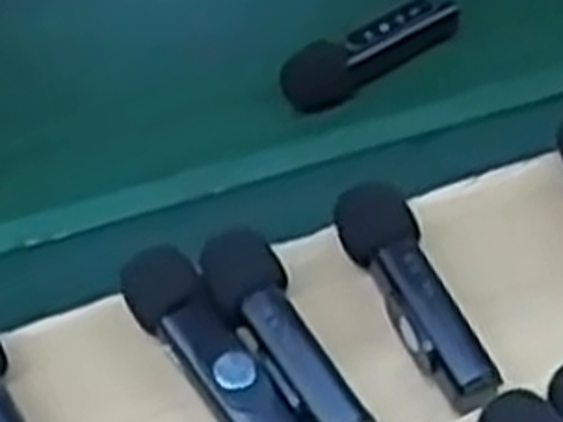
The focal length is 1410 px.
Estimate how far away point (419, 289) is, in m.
0.345
